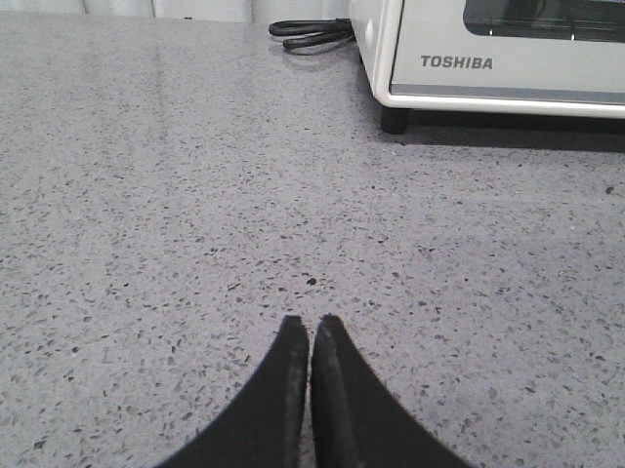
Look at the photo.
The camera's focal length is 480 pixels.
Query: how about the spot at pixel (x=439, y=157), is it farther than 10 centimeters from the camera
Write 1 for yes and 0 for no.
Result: 1
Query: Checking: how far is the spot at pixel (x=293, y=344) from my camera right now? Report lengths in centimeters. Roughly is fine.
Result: Close to 10 centimeters.
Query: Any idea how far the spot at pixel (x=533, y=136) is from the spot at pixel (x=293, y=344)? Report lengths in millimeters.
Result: Close to 281 millimeters.
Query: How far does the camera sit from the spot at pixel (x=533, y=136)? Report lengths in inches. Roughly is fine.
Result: Somewhere near 13 inches.
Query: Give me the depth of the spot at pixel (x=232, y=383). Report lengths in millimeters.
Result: Looks like 159 millimeters.
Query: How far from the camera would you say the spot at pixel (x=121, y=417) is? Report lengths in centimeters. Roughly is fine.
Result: Estimated at 15 centimeters.
